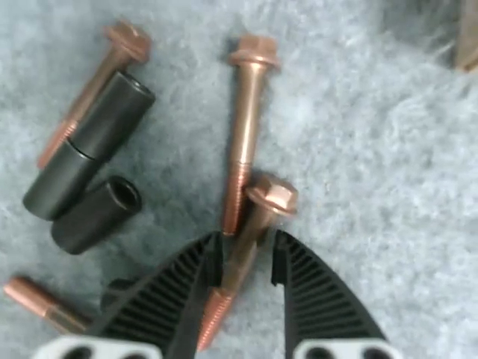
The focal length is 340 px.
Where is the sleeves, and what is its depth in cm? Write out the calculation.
Position in the image: (95, 215)
Edge pixels: (81, 199), (111, 233)
Apparent span = √((111 - 81)² + (233 - 199)²) = 45 px
True span ≈ 1.8 cm
Distance = focal length · true span / apparent span = 340 · 1.8 / 45 = 13.6 cm
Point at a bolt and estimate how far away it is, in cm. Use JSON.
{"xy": [270, 197], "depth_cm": 11.7}
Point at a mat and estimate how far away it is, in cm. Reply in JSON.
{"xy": [388, 149], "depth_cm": 11.8}
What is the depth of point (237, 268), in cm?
12.5
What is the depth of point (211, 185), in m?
0.134
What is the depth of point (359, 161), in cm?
12.0
